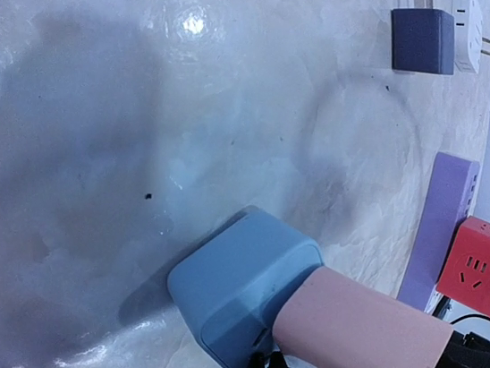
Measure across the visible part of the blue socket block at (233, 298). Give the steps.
Physical size ≈ 4.1 cm
Edges: (193, 335), (304, 235)
Size in pixels = √((304 − 193)² + (335 − 235)²) = 149 px
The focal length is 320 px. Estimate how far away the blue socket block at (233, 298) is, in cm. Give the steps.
Distance from the camera = focal length × physical size / size in pixels = 320 × 4.1 / 149 = 8.8 cm
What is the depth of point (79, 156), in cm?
6.7
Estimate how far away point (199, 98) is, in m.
0.085
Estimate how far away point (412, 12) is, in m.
0.123
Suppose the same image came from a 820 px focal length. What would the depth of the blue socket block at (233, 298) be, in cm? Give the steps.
Distance from the camera = focal length × physical size / size in pixels = 820 × 4.1 / 149 = 22.6 cm
